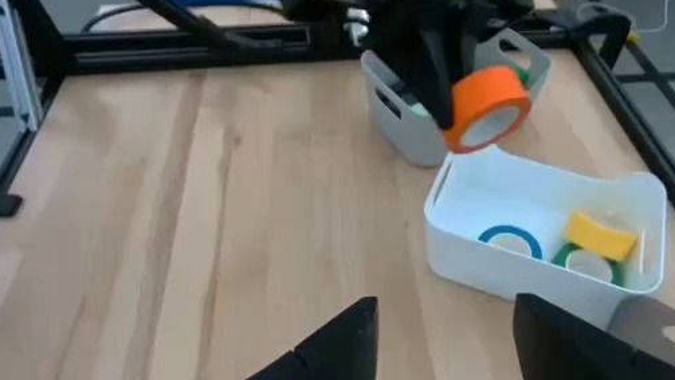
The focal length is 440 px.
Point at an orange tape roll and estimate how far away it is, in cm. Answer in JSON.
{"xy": [489, 94], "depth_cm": 26.6}
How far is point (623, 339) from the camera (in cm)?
35.2
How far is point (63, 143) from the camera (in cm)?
50.9
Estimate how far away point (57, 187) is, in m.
0.47
